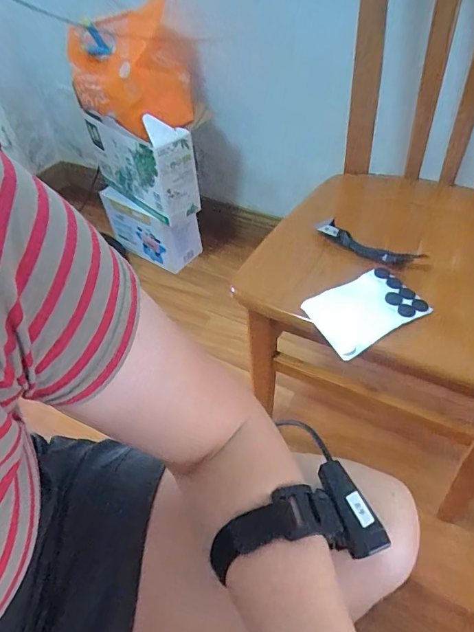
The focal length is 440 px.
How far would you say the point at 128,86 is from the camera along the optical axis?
1.005 meters

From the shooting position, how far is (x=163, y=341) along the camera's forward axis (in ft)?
1.000

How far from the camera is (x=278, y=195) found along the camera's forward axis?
4.250 feet

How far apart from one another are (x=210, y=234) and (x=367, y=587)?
4.154 ft

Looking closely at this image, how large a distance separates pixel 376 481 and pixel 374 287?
0.292 meters

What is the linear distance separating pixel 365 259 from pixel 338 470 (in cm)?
39.3

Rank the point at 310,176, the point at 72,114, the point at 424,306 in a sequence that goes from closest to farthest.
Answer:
the point at 424,306 < the point at 310,176 < the point at 72,114

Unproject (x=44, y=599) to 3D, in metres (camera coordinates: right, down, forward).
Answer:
(-0.160, 0.236, 0.364)

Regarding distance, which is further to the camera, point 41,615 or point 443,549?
point 443,549

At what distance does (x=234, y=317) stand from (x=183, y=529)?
33.61 inches

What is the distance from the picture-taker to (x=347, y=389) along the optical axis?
69.3cm

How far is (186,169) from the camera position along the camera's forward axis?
1110mm

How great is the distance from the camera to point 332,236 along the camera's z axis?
0.675 m

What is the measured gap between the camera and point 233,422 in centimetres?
33.5

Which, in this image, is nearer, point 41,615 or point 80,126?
point 41,615

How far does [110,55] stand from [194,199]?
0.387m

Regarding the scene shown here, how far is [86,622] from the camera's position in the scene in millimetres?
373

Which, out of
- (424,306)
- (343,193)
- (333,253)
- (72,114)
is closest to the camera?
(424,306)

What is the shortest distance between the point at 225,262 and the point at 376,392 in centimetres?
80.3

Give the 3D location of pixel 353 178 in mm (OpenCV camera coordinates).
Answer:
(208, -246, 781)

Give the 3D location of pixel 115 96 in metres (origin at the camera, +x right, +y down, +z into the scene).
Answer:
(-0.283, -0.513, 1.024)

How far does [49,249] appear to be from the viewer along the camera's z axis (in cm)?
22.3

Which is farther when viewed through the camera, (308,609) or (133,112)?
(133,112)
